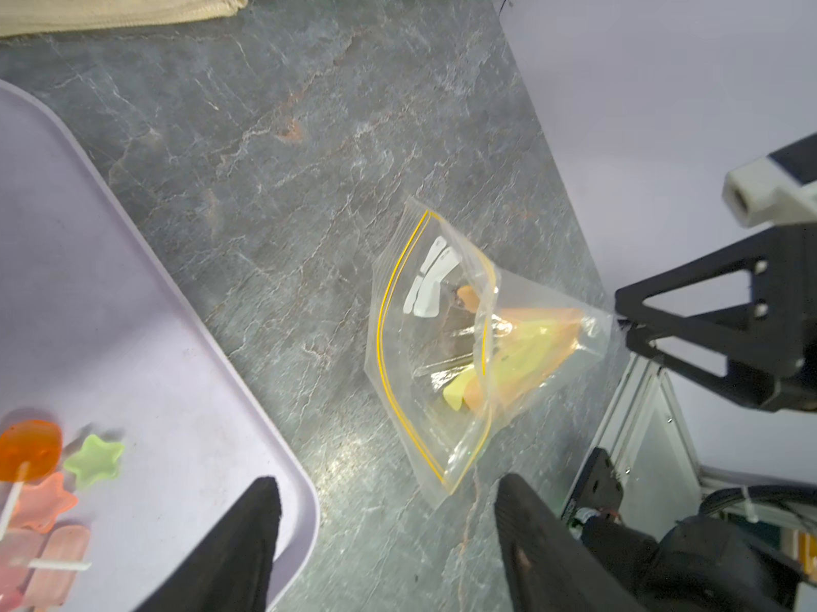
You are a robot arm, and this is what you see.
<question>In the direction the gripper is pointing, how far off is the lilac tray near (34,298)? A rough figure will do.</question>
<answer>0.07 m.</answer>
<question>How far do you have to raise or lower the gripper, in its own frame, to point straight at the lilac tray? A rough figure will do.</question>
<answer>0.02 m up.</answer>
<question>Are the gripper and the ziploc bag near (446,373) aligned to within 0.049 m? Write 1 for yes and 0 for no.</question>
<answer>0</answer>
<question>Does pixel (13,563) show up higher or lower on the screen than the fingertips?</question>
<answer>Lower.</answer>
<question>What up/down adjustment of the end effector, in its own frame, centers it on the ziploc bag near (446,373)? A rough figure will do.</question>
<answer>0.08 m down.</answer>
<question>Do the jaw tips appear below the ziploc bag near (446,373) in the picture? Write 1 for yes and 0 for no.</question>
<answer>1.</answer>
